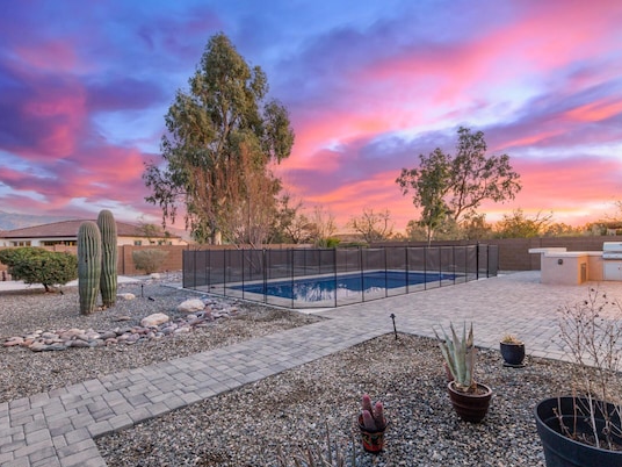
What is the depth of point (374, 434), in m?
2.039
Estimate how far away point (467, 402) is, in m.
2.330
